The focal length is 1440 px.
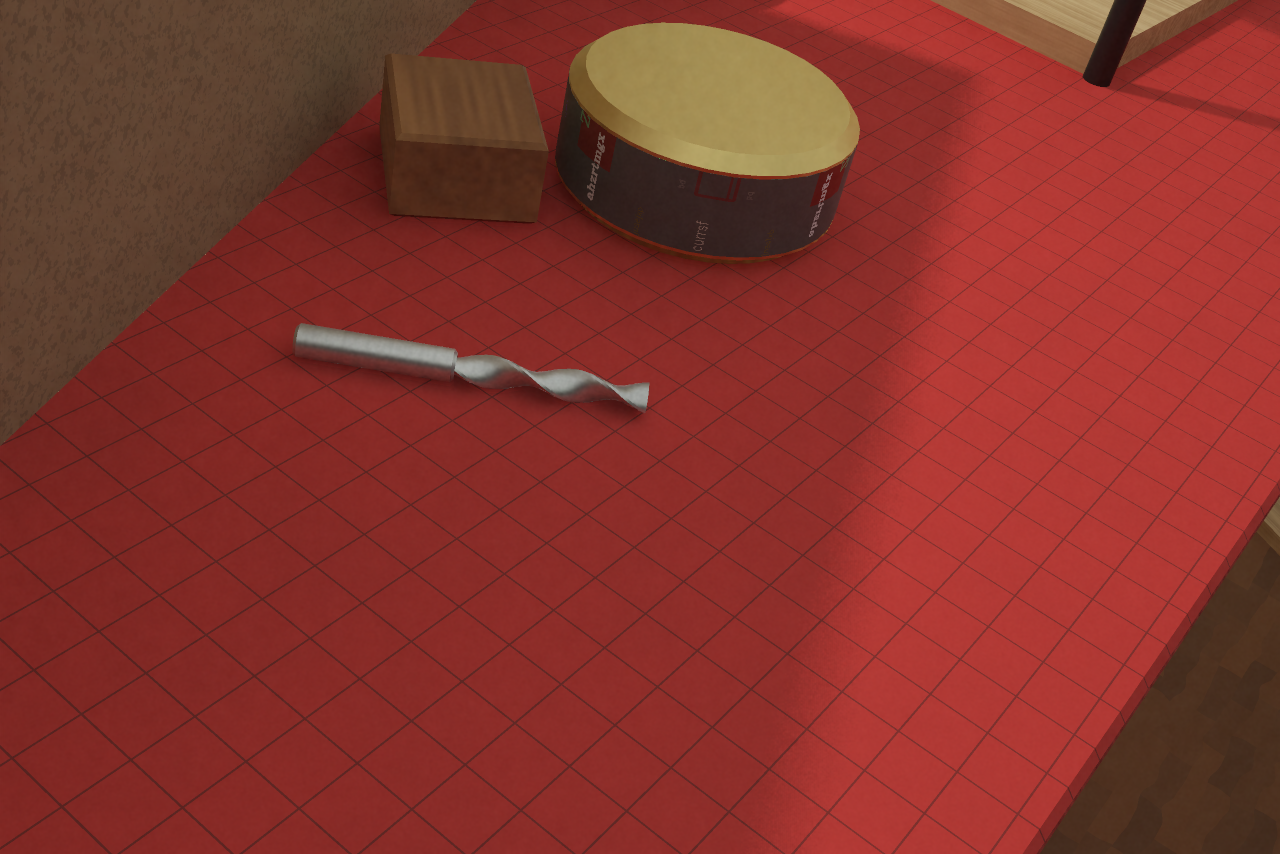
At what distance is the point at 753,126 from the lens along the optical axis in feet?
1.30

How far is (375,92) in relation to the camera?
439 mm

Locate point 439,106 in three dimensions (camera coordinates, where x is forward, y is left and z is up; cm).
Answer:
(39.0, 5.4, 8.7)

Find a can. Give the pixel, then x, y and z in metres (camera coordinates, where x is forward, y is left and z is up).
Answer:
(704, 142), at (0.383, -0.017, 0.075)

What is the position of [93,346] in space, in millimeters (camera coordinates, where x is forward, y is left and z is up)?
(322, 122, 18)

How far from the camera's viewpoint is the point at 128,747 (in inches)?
9.81

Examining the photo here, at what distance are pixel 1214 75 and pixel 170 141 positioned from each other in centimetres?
43.2

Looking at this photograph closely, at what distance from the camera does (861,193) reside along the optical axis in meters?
0.45

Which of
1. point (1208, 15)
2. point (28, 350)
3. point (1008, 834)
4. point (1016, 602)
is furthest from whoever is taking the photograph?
point (1208, 15)

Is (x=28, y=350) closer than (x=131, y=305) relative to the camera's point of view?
Yes

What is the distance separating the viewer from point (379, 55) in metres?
0.43

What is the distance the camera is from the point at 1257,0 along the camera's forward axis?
0.66 metres

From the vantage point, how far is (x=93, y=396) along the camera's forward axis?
31.5 centimetres

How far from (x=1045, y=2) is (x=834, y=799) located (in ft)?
1.33

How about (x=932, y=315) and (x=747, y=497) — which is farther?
(x=932, y=315)

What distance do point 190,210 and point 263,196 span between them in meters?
0.04

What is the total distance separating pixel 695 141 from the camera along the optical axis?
38.2cm

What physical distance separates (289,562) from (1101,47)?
1.287 feet
